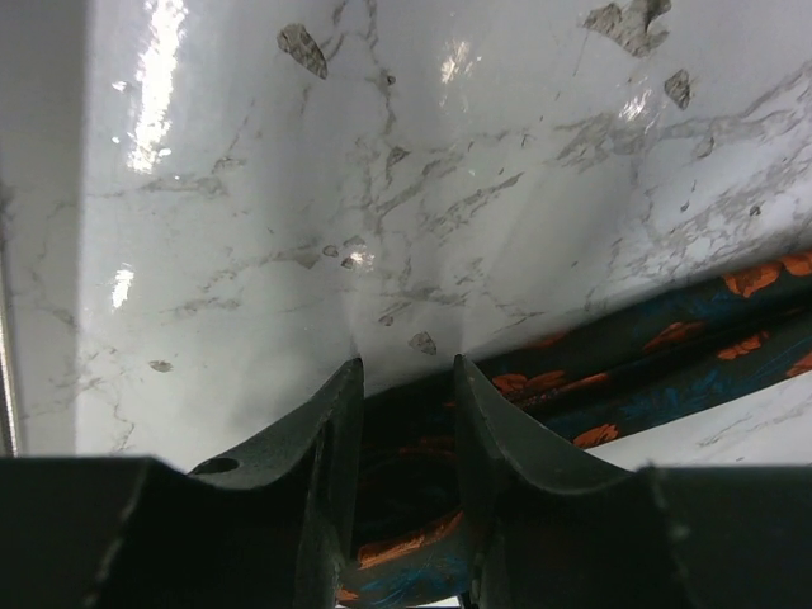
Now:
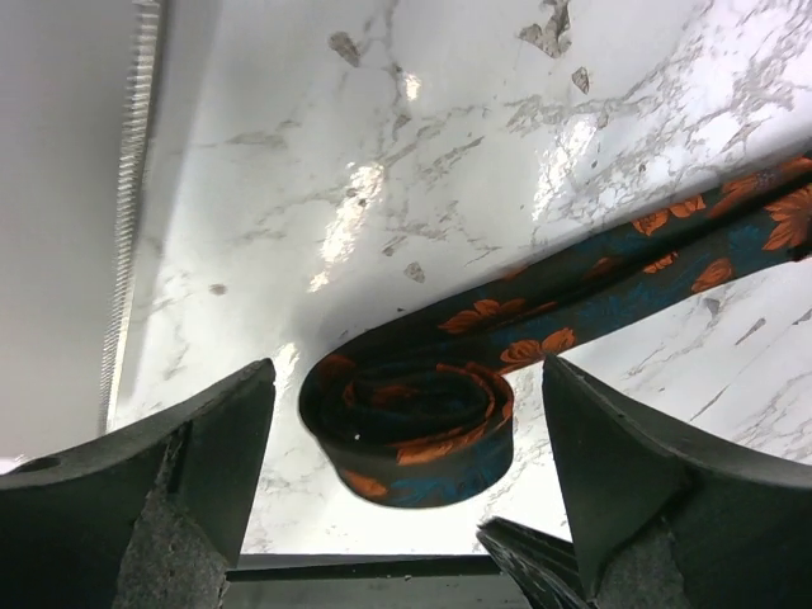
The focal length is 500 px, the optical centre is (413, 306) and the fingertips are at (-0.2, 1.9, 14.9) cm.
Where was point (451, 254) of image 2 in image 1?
[472, 322]
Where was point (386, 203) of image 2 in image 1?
[380, 263]
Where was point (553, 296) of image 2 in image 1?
[603, 367]
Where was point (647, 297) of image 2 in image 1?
[721, 387]
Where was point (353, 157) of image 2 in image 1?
[328, 206]
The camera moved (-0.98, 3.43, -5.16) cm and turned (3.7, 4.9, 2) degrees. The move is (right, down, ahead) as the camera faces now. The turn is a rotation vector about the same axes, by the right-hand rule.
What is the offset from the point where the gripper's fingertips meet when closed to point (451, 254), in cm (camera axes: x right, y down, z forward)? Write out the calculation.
Same point in image 1: (472, 322)
Lens distortion: small
Without the rotation = (472, 322) rotated by (-3.7, -4.9, -2) degrees = (430, 353)
Shift in y = 353 - 254 = 99 px
Pixels from centre = 353 - 306 = 47 px
Depth = (focal length * move down - pixels from centre * move ahead) / shift = (500 * 3.43 - 47 * (-5.16)) / 99 = (1715 - (-242.52)) / 99 = 1957.52 / 99 = 19.8 cm
Right of the camera = (x - centre x) * depth / focal length = (451 - 413) * 19.8 / 500 = 1.5 cm
Down from the camera = (y - centre y) * depth / focal length = (254 - 306) * 19.8 / 500 = -2.1 cm
From the fingertips = (right, down, depth) - fingertips = (1.5, -2.1, 19.8) - (-0.2, 1.9, 14.9) = (1.7, -4.0, 4.9) cm
Would closing now pinch that exact spot? no
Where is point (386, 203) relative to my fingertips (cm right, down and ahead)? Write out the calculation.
Same point in image 1: (380, 263)
Lens distortion: small
Without the rotation = (380, 263) rotated by (-3.7, -4.9, -2) degrees = (336, 297)
Shift in y = 297 - 203 = 94 px
Pixels from centre = 297 - 306 = -9 px
Depth = (focal length * move down - pixels from centre * move ahead) / shift = (500 * 3.43 - (-9) * (-5.16)) / 94 = (1715 - 46.44) / 94 = 1668.56 / 94 = 17.8 cm
Right of the camera = (x - centre x) * depth / focal length = (386 - 413) * 17.8 / 500 = -1.0 cm
Down from the camera = (y - centre y) * depth / focal length = (203 - 306) * 17.8 / 500 = -3.7 cm
From the fingertips = (right, down, depth) - fingertips = (-1.0, -3.7, 17.8) - (-0.2, 1.9, 14.9) = (-0.8, -5.6, 2.9) cm
Would closing now pinch that exact spot? no
